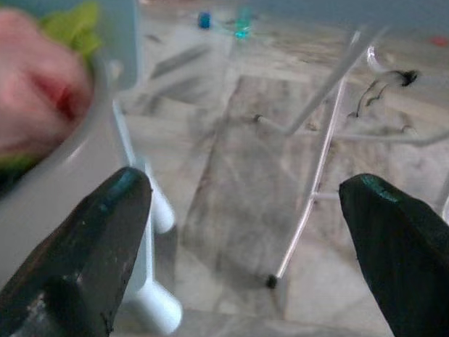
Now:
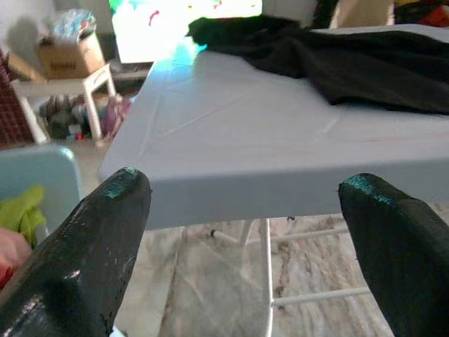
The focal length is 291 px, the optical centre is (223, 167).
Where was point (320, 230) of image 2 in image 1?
[372, 136]
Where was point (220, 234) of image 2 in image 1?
[264, 120]
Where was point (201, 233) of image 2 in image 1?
[244, 116]
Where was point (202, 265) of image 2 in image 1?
[242, 148]
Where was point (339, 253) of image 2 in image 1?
[387, 164]
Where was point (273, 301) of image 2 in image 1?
[313, 193]
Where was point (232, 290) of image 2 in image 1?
[268, 177]
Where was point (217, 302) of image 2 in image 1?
[251, 184]
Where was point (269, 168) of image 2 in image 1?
out of view
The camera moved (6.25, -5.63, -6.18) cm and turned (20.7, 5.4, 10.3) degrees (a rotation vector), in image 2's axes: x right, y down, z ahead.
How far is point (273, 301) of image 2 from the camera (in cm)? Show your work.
Same point in image 1: (313, 193)
Lens distortion: small
With the camera's turn undone = (313, 193) rotated by (-20.7, -5.4, -10.3) degrees = (304, 289)
Shift in x = 304 - 273 = 31 px
Pixels from centre = 304 - 223 = 81 px
Depth = (focal length * move right - pixels from centre * move ahead) / shift = (291 * 6.25 - 81 * (-6.18)) / 31 = (1818.75 - (-500.58)) / 31 = 2319.33 / 31 = 74.8 cm
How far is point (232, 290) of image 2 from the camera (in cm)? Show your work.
Same point in image 1: (268, 177)
Lens distortion: small
With the camera's turn undone = (268, 177) rotated by (-20.7, -5.4, -10.3) degrees = (254, 281)
Shift in x = 254 - 232 = 22 px
Pixels from centre = 254 - 223 = 31 px
Depth = (focal length * move right - pixels from centre * move ahead) / shift = (291 * 6.25 - 31 * (-6.18)) / 22 = (1818.75 - (-191.58)) / 22 = 2010.33 / 22 = 91.4 cm
